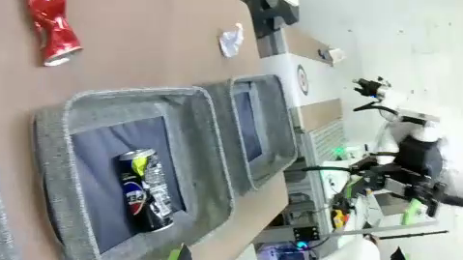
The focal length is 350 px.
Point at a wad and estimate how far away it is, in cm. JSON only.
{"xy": [230, 40], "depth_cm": 75.7}
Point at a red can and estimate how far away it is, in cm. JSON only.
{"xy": [49, 1], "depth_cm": 31.8}
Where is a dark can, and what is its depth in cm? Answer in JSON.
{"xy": [144, 188], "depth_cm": 44.9}
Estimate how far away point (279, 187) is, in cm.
98.7
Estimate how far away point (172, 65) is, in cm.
59.7
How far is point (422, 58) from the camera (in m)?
2.895
